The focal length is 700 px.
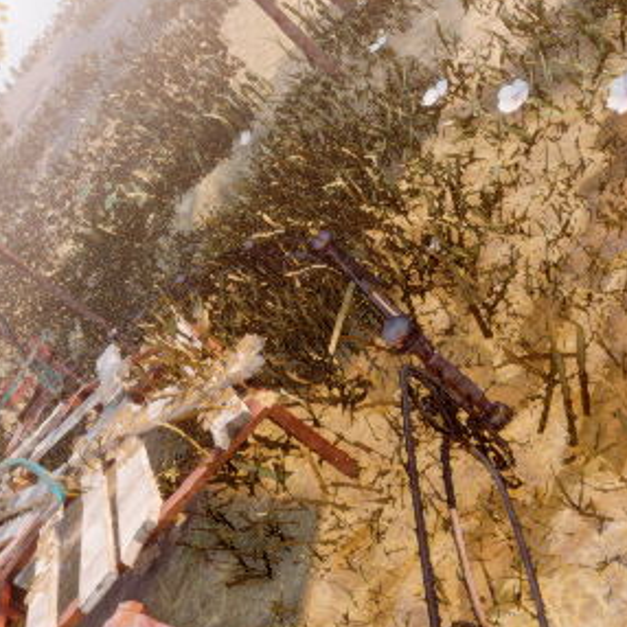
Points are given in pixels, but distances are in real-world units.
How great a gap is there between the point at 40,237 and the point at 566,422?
29687 millimetres

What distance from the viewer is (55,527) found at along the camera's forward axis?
222 inches

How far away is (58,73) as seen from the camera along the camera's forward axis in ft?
182

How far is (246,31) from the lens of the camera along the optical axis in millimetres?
24818

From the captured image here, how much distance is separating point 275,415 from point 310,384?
689mm

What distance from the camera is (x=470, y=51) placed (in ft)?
22.0

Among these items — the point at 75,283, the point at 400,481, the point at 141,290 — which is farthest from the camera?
the point at 75,283

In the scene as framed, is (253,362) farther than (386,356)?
No

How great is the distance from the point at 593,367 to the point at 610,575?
3.34 ft

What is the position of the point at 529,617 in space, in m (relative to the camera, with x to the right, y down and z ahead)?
(0.81, 1.12, 2.61)

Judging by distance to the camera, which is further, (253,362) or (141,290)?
(141,290)

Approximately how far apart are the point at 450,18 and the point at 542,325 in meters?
5.36

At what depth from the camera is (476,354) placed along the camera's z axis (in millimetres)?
4051

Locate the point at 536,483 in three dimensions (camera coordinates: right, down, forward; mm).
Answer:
(973, 728, 3000)

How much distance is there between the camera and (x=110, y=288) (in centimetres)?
1561

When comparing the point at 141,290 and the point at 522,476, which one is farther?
the point at 141,290

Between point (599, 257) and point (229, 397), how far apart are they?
7.34 feet

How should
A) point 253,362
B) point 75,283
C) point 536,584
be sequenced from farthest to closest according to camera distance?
point 75,283
point 253,362
point 536,584

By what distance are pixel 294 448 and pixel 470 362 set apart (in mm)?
1411

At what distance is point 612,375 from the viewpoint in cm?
302

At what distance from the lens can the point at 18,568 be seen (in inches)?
240

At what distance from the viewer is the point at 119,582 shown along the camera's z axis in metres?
5.76

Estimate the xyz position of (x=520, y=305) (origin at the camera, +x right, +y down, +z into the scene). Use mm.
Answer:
(1225, -52, 4020)
